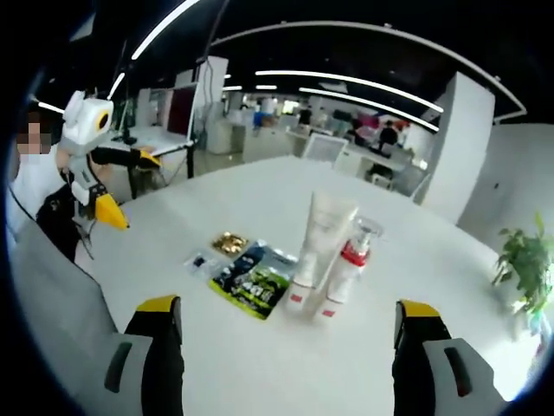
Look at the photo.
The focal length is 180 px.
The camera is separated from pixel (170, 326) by 6.4 cm.
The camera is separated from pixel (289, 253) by 38.8 cm.
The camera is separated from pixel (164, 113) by 64.9 cm.
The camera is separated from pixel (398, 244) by 48.7 cm.
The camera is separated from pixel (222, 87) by 313.0 cm.
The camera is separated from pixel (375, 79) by 292.3 cm.
